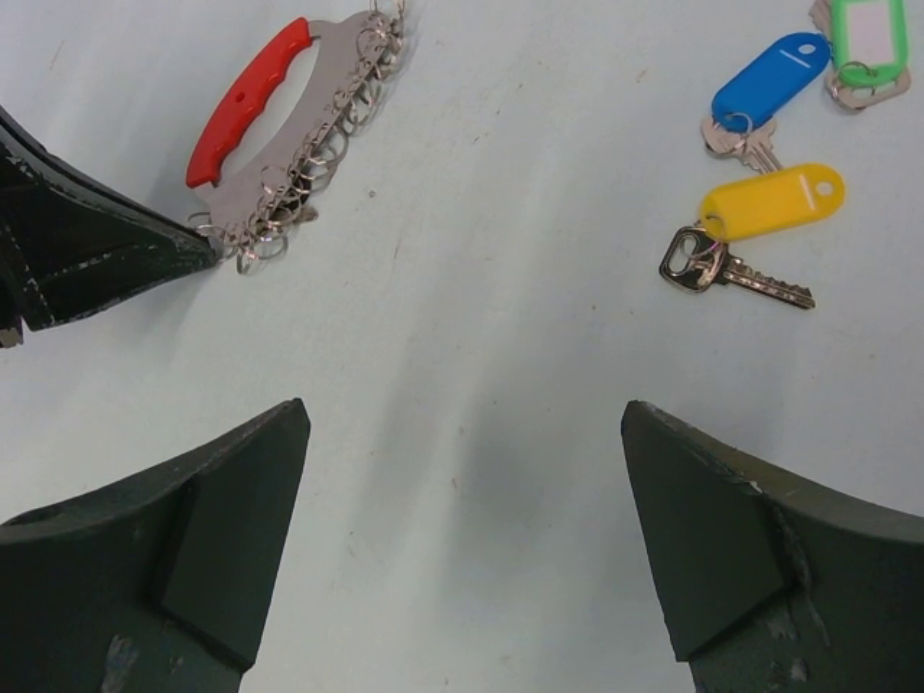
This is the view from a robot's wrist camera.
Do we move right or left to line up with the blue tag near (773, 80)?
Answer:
Right
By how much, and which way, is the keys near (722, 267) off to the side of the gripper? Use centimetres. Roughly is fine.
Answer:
Right by 9 centimetres
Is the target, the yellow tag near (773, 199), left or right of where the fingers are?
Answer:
Right
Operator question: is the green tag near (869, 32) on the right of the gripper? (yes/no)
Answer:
Yes
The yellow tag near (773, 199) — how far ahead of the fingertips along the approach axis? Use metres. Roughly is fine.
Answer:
0.09 metres
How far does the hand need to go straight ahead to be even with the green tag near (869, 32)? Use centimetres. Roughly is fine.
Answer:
14 centimetres
